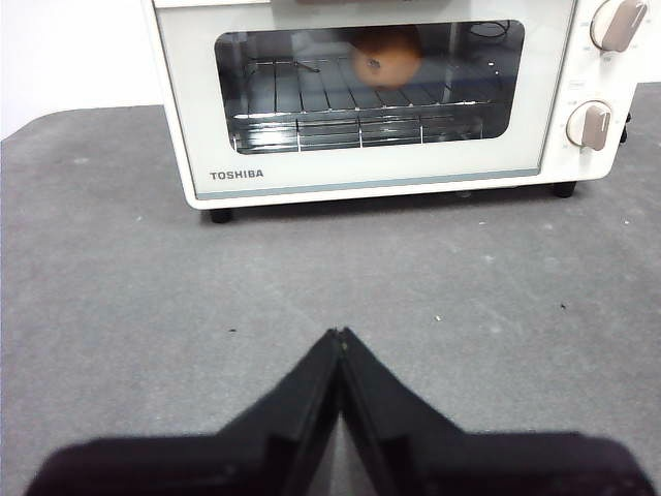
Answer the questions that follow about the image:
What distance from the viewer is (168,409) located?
25.3cm

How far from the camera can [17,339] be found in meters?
0.299

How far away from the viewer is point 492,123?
37.9cm

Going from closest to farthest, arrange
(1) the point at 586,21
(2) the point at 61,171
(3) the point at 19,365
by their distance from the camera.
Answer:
(3) the point at 19,365
(1) the point at 586,21
(2) the point at 61,171

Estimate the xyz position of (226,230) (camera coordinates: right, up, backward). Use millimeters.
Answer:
(-96, 15, -403)

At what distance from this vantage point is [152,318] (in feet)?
1.024

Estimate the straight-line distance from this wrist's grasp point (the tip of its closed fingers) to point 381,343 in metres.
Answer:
0.169

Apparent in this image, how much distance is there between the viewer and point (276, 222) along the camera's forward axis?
0.412 metres

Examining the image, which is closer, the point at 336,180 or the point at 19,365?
the point at 19,365

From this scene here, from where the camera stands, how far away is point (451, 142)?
0.381 meters

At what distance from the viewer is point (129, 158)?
542 millimetres

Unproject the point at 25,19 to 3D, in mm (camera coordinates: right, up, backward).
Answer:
(-419, 307, -625)

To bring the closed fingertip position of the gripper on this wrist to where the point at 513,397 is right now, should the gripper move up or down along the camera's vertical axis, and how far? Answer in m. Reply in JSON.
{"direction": "down", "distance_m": 0.050}

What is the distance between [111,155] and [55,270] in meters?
0.234

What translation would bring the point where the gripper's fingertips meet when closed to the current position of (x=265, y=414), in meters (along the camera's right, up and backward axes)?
(-0.014, 0.000, 0.039)

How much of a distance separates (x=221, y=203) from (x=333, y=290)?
0.124 meters

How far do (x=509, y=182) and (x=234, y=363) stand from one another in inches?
10.72

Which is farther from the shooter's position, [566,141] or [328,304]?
[566,141]

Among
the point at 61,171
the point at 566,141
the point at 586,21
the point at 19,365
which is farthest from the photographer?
the point at 61,171

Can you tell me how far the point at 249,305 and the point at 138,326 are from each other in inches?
2.81

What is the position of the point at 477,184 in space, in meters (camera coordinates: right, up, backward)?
(0.119, 0.055, -0.400)

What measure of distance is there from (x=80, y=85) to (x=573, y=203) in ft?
2.184

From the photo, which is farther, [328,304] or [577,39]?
[577,39]

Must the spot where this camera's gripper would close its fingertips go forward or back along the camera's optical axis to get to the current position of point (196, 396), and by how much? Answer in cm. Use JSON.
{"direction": "forward", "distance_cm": 13.7}

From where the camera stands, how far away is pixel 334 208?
43.0 centimetres

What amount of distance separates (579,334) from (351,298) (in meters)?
0.145

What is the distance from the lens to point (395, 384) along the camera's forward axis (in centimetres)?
9.6
